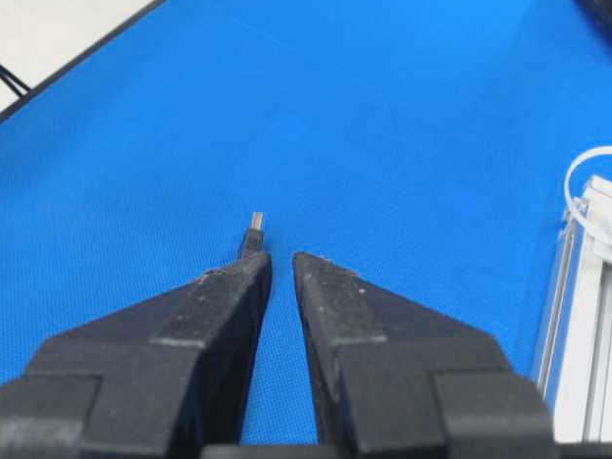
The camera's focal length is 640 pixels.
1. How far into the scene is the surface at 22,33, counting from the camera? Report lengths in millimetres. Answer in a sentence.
The surface at 22,33 is at a depth of 463 mm.
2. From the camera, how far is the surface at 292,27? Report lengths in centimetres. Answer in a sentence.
The surface at 292,27 sits 44.6 cm from the camera.
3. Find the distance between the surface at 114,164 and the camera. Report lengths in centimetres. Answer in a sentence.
The range from the camera to the surface at 114,164 is 34.7 cm.
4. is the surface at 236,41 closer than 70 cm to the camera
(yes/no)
yes
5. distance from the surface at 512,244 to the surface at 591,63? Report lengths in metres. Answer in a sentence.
The 3D distance between the surface at 512,244 and the surface at 591,63 comes to 0.192 m.
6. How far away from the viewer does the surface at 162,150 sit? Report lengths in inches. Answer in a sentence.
The distance from the camera to the surface at 162,150 is 14.1 in.
